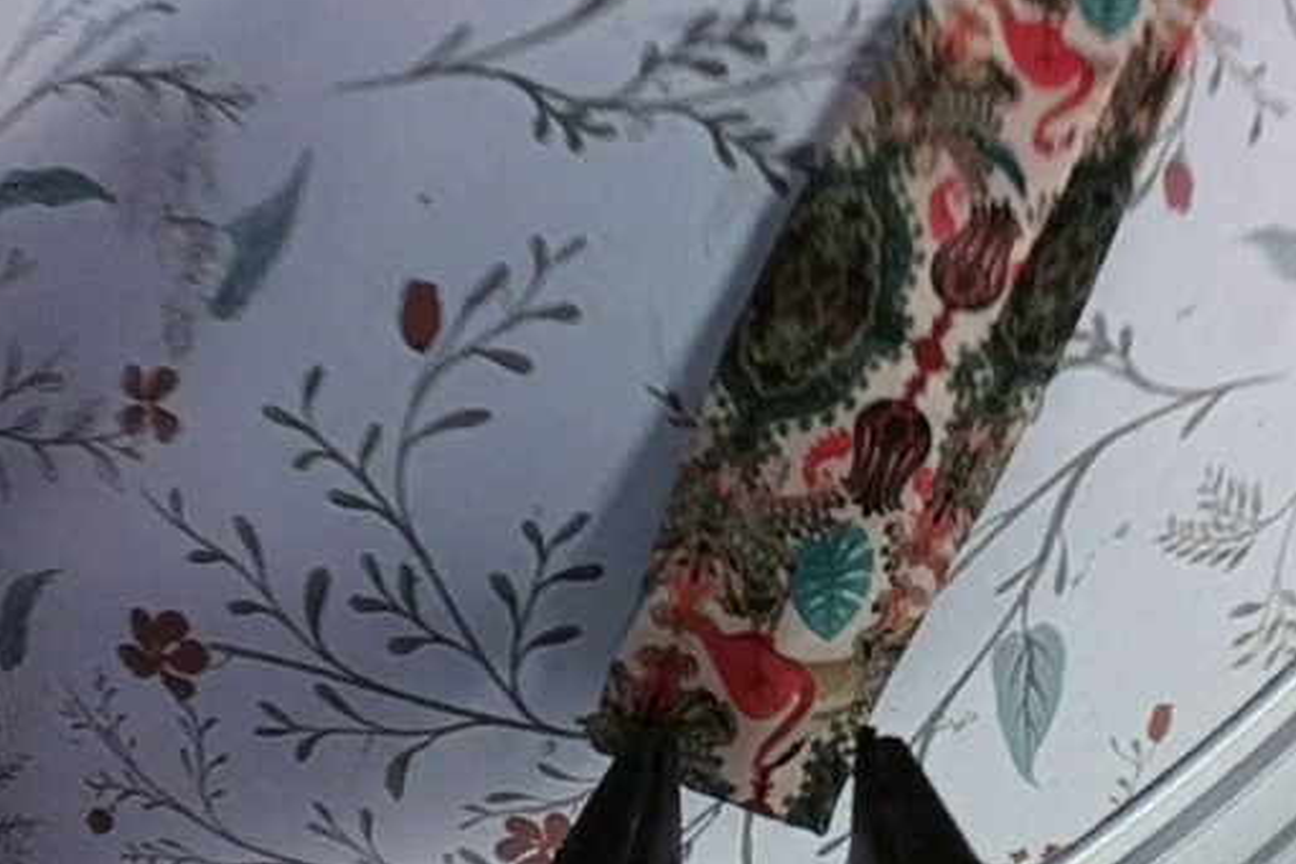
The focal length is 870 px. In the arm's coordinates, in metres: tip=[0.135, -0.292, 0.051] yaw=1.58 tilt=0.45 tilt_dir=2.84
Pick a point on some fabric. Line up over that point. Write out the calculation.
Fabric: pixel (913, 308)
Going straight down, the gripper lands at: (741, 695)
Error right in the picture ≈ 0.028 m
Error up in the picture ≈ 0.056 m
Picture right, in the arm's axes = (cos(yaw), sin(yaw)) = (cos(1.58), sin(1.58)) = (-0.009, 1.000)
Picture up, in the arm's axes = (-sin(yaw), cos(yaw)) = (-1.000, -0.009)
Move = error right × picture right + error up × picture up = 0.028 × (-0.009, 1.000) + 0.056 × (-1.000, -0.009) = (-0.056, 0.027) m
Goal = tip + move = (0.135, -0.292) + (-0.056, 0.027) = (0.079, -0.265) m
Distance to move = √((-0.056)² + 0.027²) = 0.062 m
Lined up to begin with (within 0.02 m)? 0.062 ≥ 0.02, so no
